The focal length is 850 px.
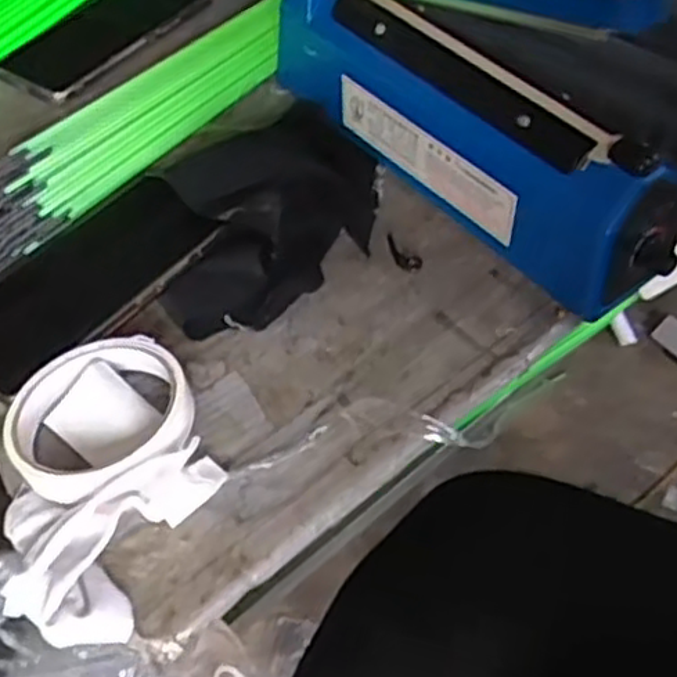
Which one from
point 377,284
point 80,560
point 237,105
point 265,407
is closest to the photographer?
point 80,560

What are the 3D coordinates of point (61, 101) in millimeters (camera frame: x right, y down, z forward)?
(-194, -166, 606)

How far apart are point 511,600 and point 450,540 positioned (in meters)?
0.06

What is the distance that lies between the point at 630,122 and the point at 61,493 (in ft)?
1.27

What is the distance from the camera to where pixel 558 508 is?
59.2 centimetres

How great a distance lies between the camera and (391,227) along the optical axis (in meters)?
0.51

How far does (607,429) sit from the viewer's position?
1.22 metres

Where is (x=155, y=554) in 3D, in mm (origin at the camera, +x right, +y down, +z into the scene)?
(-83, 98, 395)

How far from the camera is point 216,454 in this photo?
1.391ft

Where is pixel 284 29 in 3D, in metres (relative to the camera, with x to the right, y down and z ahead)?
(-0.036, -0.207, 0.569)

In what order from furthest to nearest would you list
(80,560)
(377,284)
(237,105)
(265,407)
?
(237,105)
(377,284)
(265,407)
(80,560)

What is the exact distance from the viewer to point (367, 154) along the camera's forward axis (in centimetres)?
55.5

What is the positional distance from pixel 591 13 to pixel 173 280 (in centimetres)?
26.2

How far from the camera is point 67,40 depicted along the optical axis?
0.73 metres

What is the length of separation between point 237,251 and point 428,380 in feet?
0.45

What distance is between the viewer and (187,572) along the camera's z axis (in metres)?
0.39

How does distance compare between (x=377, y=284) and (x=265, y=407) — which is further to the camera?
(x=377, y=284)

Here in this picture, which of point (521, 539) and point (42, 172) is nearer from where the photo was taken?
point (42, 172)

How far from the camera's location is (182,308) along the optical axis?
1.571 ft

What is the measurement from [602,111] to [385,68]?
0.14 meters

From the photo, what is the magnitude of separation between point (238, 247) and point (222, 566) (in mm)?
185

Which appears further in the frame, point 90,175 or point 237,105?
point 237,105

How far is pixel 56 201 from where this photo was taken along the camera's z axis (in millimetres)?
514
